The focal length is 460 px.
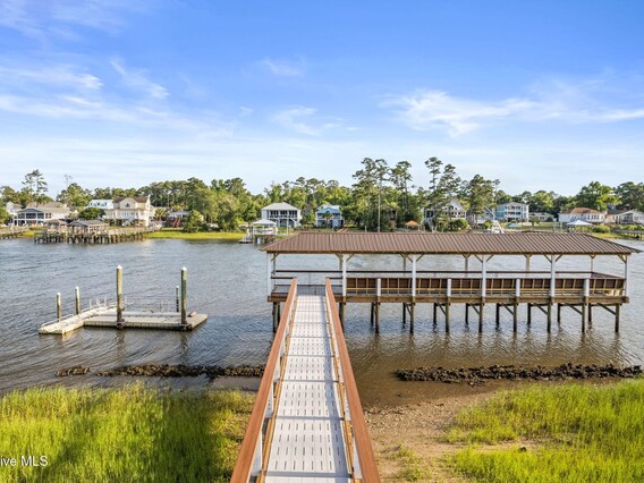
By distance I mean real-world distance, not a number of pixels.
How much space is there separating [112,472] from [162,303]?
17.5 metres

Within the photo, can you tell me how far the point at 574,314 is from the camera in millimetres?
26574

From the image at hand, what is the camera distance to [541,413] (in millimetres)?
12374

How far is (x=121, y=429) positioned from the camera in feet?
34.1

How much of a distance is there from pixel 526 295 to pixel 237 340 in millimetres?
13460

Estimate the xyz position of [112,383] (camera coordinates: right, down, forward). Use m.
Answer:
(-7.18, 4.89, 15.53)

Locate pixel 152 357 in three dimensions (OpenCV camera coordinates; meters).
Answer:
(-6.85, 4.70, 18.33)

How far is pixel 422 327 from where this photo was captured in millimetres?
23458

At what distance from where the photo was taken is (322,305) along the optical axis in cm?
1505

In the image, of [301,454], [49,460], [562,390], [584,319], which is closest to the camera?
[301,454]

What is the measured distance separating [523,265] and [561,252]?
1305 inches

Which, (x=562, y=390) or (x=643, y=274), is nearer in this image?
(x=562, y=390)

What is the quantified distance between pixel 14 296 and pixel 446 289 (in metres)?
27.5

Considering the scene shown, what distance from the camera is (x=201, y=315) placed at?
24.0 metres

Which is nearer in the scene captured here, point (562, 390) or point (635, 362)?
point (562, 390)

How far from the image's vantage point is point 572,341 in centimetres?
2129

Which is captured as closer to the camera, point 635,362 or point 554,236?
point 635,362

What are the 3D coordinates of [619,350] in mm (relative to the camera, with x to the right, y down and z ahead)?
(12717, 4688, 20081)

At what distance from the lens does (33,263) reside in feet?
155

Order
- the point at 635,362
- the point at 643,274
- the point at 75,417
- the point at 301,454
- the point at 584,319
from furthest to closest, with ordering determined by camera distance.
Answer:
the point at 643,274 > the point at 584,319 > the point at 635,362 > the point at 75,417 > the point at 301,454

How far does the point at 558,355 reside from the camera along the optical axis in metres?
19.4

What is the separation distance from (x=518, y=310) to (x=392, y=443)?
18.3m

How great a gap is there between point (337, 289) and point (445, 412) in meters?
8.74
